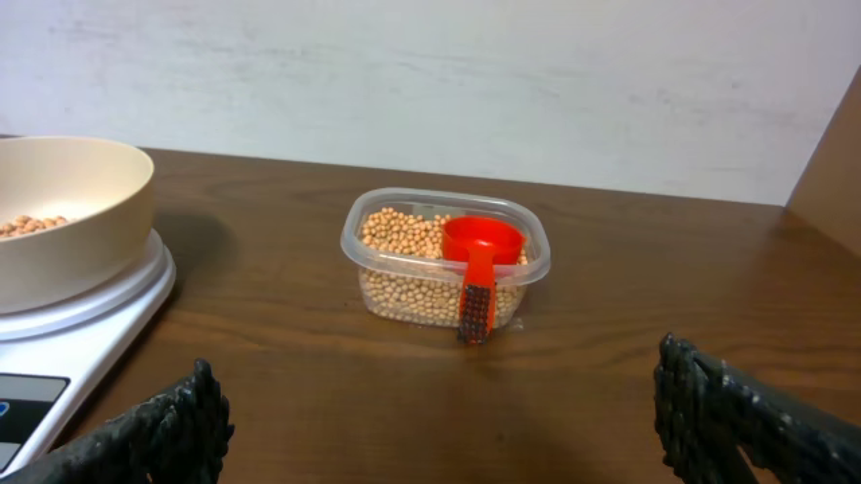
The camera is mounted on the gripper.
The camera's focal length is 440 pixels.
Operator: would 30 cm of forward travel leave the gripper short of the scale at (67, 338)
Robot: no
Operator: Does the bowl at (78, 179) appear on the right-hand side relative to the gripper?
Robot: no
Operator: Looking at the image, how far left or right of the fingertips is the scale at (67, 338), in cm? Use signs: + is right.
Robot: -23.0
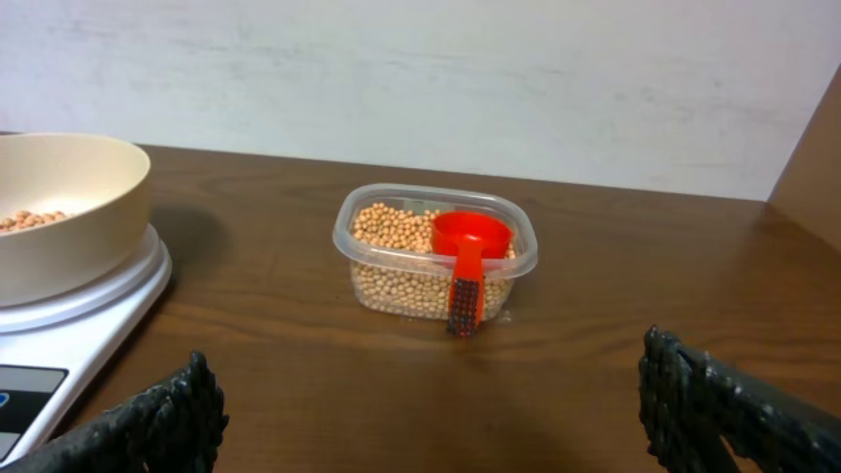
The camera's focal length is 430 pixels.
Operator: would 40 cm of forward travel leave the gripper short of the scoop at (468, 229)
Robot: no
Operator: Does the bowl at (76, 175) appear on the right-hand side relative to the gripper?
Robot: no
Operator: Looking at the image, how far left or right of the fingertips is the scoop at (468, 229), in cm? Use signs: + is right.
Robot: 4.3
